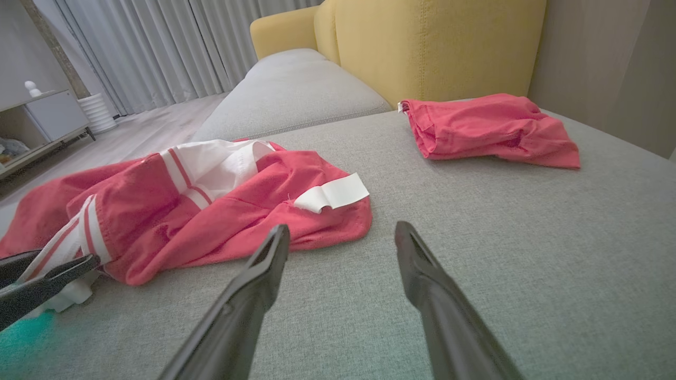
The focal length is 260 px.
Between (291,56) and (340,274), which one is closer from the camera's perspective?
(340,274)

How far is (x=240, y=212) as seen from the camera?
21.2cm

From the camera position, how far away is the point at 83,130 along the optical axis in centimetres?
236.1

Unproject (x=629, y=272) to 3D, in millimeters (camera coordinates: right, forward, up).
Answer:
(198, 167, -42)

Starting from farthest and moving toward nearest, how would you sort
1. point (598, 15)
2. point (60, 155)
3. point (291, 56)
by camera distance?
point (60, 155)
point (291, 56)
point (598, 15)

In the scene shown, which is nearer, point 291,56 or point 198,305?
point 198,305

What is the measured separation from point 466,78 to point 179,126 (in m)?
2.44

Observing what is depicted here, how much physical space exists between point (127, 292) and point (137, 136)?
2704mm

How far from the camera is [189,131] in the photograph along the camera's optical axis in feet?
6.78

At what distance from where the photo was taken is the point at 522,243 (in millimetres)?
193

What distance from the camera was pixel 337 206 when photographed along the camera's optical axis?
8.01 inches

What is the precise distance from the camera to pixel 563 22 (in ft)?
1.68

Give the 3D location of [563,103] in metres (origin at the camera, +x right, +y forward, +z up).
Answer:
(0.500, 0.559, 0.239)

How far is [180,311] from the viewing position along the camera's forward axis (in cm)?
19.0

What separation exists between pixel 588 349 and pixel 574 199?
0.13 meters

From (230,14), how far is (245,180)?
12.194 ft

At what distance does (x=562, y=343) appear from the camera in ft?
0.48

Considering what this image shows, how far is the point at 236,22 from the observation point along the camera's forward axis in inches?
118.34

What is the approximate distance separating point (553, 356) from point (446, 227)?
0.10 metres

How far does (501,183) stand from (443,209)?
2.73 inches

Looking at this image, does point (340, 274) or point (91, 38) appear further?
point (91, 38)

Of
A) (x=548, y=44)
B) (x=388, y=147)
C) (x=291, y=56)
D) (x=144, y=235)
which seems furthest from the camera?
(x=291, y=56)

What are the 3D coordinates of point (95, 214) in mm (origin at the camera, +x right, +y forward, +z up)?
(-177, 184, -2)
